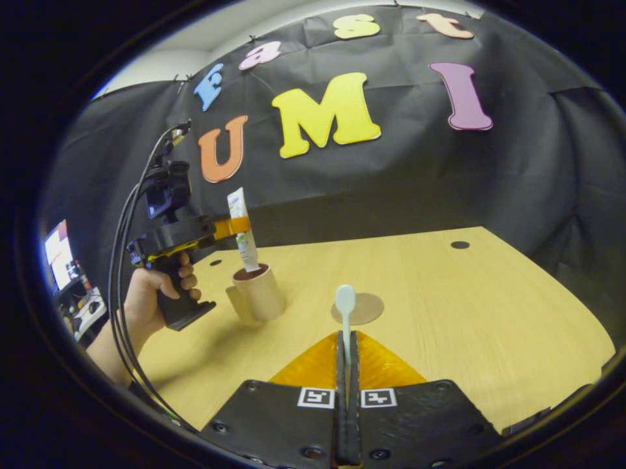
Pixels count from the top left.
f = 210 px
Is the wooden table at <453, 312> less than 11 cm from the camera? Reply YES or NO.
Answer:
NO
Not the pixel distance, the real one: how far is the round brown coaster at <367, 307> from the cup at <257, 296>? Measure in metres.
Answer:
0.184 m
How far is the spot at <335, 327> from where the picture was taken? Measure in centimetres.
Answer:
29.1 cm
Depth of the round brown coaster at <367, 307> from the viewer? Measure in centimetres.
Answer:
31.7 cm
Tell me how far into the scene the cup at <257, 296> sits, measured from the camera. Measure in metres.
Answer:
0.327 m
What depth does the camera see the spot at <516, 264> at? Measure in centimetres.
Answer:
26.6 cm
